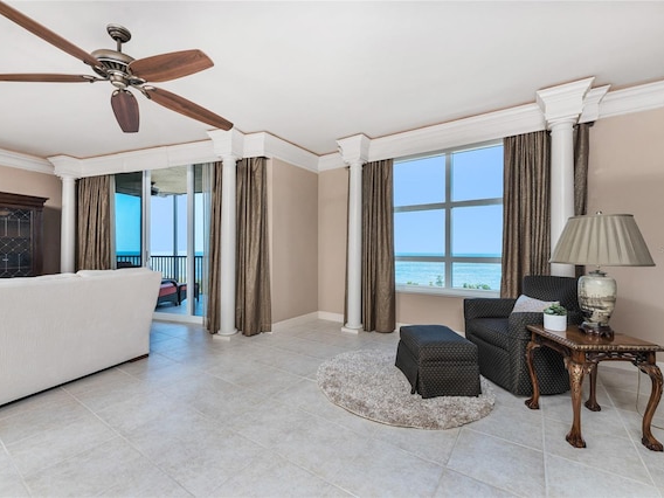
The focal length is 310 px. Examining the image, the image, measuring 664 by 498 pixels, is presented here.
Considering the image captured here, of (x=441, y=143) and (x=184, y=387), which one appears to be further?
(x=441, y=143)

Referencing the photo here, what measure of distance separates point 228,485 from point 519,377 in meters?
2.09

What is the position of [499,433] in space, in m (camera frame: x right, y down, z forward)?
(1.02, 1.12, 1.90)

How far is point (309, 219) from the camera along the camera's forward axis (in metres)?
4.76

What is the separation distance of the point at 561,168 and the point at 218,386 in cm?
364

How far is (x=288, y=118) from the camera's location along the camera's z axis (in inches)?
138

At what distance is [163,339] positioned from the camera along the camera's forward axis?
379cm

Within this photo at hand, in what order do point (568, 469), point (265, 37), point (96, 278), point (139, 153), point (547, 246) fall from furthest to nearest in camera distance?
point (139, 153) → point (547, 246) → point (96, 278) → point (265, 37) → point (568, 469)

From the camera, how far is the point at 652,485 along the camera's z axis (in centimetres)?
148

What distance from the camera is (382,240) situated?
165 inches

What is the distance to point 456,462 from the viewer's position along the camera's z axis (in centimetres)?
163

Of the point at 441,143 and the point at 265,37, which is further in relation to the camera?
the point at 441,143

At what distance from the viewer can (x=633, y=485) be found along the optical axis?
1.47 m

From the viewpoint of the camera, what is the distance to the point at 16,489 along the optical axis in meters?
1.41

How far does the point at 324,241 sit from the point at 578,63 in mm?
3472

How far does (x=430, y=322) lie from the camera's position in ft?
13.3

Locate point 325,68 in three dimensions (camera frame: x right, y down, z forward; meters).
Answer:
(-0.06, -1.48, 2.52)

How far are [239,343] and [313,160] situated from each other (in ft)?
9.36

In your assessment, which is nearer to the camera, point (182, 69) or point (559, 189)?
point (182, 69)

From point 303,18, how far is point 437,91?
5.00 ft

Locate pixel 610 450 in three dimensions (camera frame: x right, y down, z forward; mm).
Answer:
(1535, 1113, 1730)

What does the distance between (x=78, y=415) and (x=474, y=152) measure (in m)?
4.61

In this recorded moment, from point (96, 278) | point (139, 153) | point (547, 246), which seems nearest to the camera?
point (96, 278)
